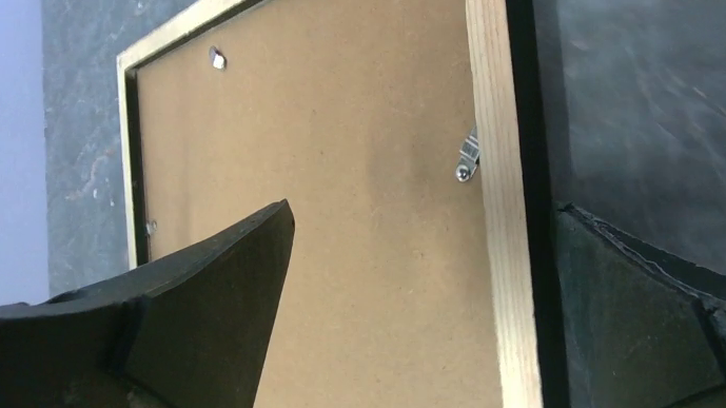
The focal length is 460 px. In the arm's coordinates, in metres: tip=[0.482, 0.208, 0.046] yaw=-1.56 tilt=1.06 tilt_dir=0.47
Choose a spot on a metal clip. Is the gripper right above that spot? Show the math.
Metal clip: at (468, 162)
Where the gripper would land: (466, 205)
Gap right in the image ≈ 0.001 m
Gap up in the image ≈ 0.016 m
Image right, in the arm's axes = (cos(yaw), sin(yaw)) = (cos(-1.56), sin(-1.56)) = (0.011, -1.000)
Image up, in the arm's axes = (-sin(yaw), cos(yaw)) = (1.000, 0.011)
Move = gap right * image right + gap up * image up = 0.001 * (0.011, -1.000) + 0.016 * (1.000, 0.011) = (0.016, -0.001) m
New position = tip + move = (0.482, 0.208) + (0.016, -0.001) = (0.498, 0.207) m
Length of the move = sqrt(0.016^2 + (-0.001)^2) = 0.016 m
Lined up (within 0.02 m)? 0.016 < 0.02, so yes
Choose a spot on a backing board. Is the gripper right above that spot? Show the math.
Backing board: at (329, 123)
Where the gripper would land: (466, 205)
Gap right in the image ≈ -0.078 m
Gap up in the image ≈ 0.035 m
Image right, in the arm's axes = (cos(yaw), sin(yaw)) = (cos(-1.56), sin(-1.56)) = (0.011, -1.000)
Image up, in the arm's axes = (-sin(yaw), cos(yaw)) = (1.000, 0.011)
Move = gap right * image right + gap up * image up = -0.078 * (0.011, -1.000) + 0.035 * (1.000, 0.011) = (0.034, 0.078) m
New position = tip + move = (0.482, 0.208) + (0.034, 0.078) = (0.516, 0.286) m
Length of the move = sqrt(0.034^2 + 0.078^2) = 0.085 m
Lined up (within 0.02 m)? 0.085 >= 0.02, so no
